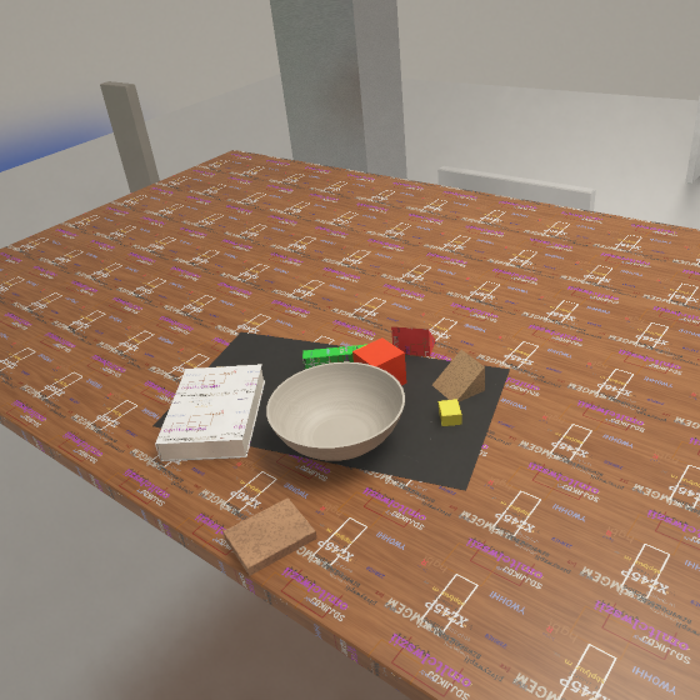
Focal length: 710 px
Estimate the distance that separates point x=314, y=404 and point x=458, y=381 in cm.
21.4
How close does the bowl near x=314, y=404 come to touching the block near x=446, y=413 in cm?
6.1
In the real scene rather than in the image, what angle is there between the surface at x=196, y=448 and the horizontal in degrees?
89
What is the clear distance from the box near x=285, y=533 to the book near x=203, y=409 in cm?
11.7
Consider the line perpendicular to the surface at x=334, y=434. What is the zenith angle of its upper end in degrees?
0
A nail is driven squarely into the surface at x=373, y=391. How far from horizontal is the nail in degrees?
35
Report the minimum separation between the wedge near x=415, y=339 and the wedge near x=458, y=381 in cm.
6.5
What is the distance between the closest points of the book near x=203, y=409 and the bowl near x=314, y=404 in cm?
4.2
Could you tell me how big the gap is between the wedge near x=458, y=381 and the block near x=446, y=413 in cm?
1.4
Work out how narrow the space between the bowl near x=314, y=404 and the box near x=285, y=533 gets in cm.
6.0
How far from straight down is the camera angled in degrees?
57
